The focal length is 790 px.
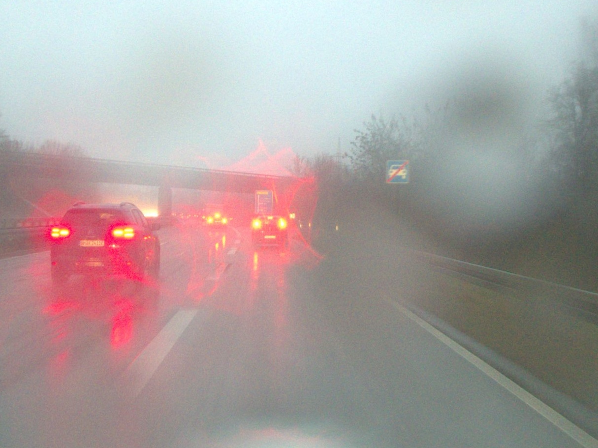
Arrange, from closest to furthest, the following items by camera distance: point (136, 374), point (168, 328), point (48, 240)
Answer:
1. point (136, 374)
2. point (168, 328)
3. point (48, 240)

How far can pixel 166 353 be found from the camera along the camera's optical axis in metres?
8.75

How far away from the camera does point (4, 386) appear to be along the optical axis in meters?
6.97

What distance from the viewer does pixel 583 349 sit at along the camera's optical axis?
8.55 meters

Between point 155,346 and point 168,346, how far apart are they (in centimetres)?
25

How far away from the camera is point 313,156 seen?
2201cm

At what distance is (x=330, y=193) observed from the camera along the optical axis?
22060 mm

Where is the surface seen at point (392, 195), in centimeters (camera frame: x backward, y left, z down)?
(-2197, -258, -74)

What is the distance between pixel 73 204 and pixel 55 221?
440 mm

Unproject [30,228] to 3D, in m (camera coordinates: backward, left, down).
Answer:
(-14.48, 4.90, 0.07)

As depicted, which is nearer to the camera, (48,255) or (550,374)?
(550,374)

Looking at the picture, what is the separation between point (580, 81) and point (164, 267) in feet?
46.5

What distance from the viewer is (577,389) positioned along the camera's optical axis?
23.5ft

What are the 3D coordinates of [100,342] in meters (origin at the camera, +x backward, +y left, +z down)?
(-14.74, 3.69, 2.09)

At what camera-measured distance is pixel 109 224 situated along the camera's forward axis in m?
14.8

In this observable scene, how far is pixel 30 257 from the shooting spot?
1477cm

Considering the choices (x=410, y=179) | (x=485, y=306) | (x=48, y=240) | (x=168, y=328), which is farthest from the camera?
(x=410, y=179)

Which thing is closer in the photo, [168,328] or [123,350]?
[168,328]

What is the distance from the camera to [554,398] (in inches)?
292

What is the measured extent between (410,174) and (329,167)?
2.25m

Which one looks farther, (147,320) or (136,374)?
(147,320)

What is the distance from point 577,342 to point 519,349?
668 mm

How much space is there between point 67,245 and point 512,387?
32.0 ft
